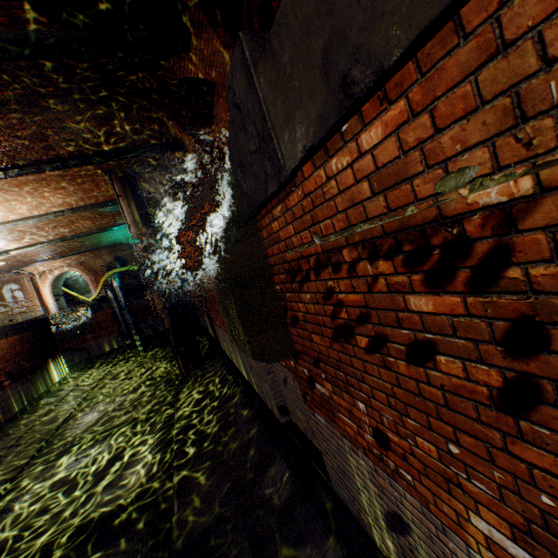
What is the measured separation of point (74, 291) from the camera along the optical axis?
34.8m

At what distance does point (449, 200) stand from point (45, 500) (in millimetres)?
11275

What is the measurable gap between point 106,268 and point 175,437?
78.0 ft

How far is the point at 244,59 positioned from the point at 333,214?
48.6 inches

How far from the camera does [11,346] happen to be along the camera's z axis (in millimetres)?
14875

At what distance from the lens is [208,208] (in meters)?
16.1

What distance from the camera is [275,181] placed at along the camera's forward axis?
204 cm

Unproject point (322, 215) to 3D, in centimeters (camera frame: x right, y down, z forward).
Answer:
(28, -41, 180)

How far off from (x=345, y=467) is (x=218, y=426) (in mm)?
5115

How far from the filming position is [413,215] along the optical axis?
1.18m

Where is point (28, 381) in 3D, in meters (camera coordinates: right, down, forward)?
(-13.68, 5.59, 15.23)

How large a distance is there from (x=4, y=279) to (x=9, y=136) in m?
23.0

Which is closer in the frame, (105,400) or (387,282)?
(387,282)

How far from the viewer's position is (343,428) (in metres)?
2.66

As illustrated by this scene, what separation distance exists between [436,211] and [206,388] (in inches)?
413

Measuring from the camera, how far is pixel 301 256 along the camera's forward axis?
228cm

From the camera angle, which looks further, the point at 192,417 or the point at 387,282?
the point at 192,417

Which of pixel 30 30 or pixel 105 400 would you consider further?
pixel 105 400

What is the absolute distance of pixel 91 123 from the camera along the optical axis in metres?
8.85

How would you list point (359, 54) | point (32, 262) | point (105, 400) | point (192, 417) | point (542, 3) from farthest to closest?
point (32, 262) > point (105, 400) > point (192, 417) > point (359, 54) > point (542, 3)

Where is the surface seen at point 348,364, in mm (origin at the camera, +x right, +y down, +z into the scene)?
(533, 660, 2145)

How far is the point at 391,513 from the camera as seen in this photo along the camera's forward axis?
7.58 feet

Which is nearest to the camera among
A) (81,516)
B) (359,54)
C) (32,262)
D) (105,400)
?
(359,54)
